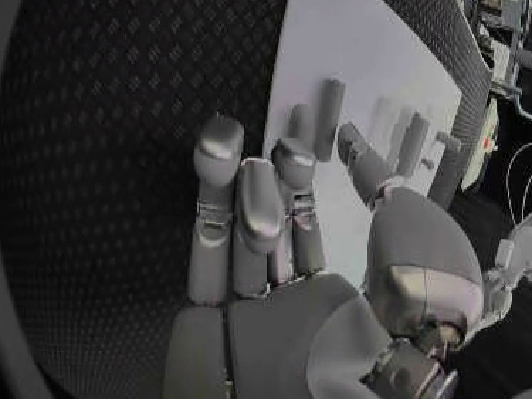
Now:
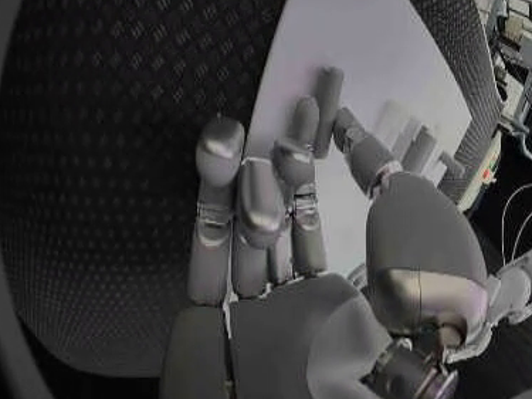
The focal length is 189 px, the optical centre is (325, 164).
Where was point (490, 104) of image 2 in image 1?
[478, 75]
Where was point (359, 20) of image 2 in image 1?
[347, 33]
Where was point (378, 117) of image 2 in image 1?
[373, 111]
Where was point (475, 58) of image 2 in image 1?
[457, 37]
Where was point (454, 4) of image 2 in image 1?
out of view
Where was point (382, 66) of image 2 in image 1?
[371, 67]
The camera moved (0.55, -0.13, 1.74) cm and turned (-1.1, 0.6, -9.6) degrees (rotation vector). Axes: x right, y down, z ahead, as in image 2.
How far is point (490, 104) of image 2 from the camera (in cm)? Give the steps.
Same point in image 1: (478, 75)
Lens distortion: too large to triangulate
Estimated depth: about 35.9 cm
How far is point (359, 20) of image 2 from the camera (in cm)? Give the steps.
Same point in image 1: (347, 33)
Lens distortion: too large to triangulate
Estimated depth: about 11.0 cm
